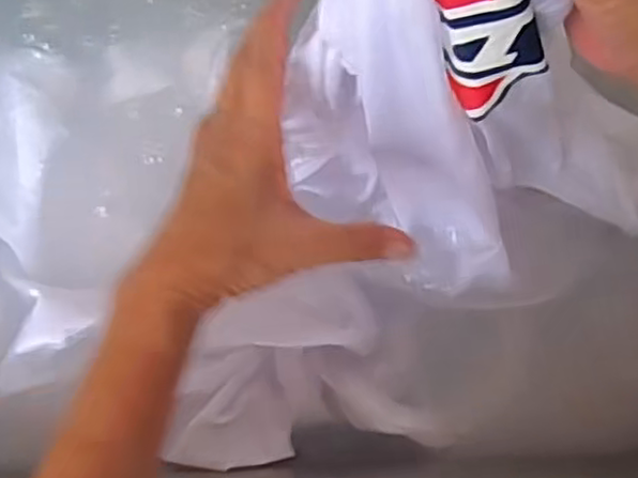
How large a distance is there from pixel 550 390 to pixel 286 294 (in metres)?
0.18

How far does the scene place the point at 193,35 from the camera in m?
0.47

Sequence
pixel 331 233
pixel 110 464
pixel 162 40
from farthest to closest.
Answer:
pixel 162 40 > pixel 331 233 > pixel 110 464

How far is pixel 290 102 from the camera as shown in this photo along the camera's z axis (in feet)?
1.33

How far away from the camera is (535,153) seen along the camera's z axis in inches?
14.82

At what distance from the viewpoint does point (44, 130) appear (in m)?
0.46

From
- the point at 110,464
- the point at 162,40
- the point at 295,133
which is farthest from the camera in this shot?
the point at 162,40

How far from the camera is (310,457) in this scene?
0.45 meters

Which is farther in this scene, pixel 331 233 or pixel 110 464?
pixel 331 233

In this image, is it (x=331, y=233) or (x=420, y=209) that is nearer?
(x=331, y=233)

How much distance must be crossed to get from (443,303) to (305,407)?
0.341ft

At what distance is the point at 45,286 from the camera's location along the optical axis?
448 mm

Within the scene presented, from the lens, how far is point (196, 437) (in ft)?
1.42

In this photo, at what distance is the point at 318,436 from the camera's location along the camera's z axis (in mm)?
447

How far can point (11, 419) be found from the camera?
44.5 centimetres

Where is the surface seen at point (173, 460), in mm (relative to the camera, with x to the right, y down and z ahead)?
(-81, 123, 425)

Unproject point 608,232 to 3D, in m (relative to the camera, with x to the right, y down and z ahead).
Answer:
(0.179, -0.005, 0.453)

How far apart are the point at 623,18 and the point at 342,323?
0.27 metres

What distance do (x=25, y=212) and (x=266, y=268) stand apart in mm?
195

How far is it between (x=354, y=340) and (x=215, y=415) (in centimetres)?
9.2

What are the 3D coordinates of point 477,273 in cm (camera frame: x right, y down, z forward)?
(9.2, 1.9, 42.5)

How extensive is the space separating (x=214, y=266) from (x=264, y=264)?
2.4 centimetres
